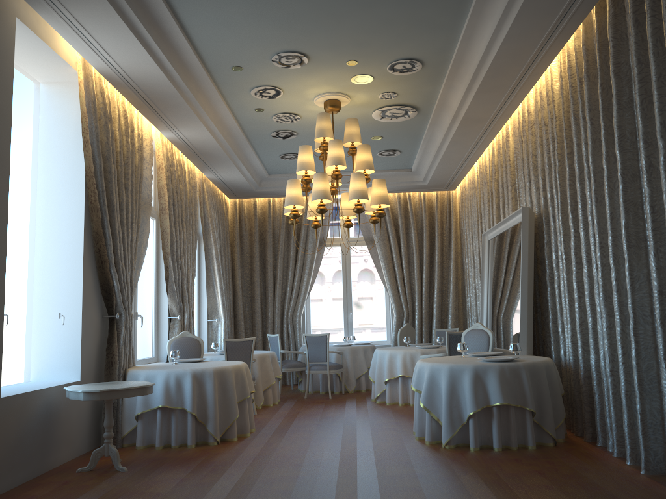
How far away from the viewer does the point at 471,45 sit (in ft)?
20.7

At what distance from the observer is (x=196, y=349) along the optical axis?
813cm

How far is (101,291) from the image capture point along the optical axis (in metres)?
6.58

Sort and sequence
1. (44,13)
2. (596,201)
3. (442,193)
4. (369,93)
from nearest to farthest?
(44,13) < (596,201) < (369,93) < (442,193)

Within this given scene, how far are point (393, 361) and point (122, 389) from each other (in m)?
4.75

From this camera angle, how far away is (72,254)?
621cm

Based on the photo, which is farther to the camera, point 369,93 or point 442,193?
point 442,193

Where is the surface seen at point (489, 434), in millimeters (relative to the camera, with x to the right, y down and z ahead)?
(1564, 1850, 5766)

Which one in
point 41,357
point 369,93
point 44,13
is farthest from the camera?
point 369,93

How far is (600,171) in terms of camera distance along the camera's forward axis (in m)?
5.54

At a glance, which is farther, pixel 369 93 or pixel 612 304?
pixel 369 93

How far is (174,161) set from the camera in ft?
30.1

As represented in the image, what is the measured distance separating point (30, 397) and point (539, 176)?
604 cm

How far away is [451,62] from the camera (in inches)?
268

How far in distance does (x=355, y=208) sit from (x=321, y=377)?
4550 mm

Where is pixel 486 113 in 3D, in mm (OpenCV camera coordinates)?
(2100, -1860, 7874)

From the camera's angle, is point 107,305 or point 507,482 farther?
point 107,305

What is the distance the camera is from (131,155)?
24.1ft

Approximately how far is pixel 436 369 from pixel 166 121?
15.8 ft

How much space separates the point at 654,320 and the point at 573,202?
1778 mm

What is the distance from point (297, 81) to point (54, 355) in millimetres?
4252

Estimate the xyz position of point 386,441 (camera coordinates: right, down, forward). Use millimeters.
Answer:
(578, 2069, 6209)

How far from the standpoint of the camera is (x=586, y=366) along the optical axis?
5.94 meters
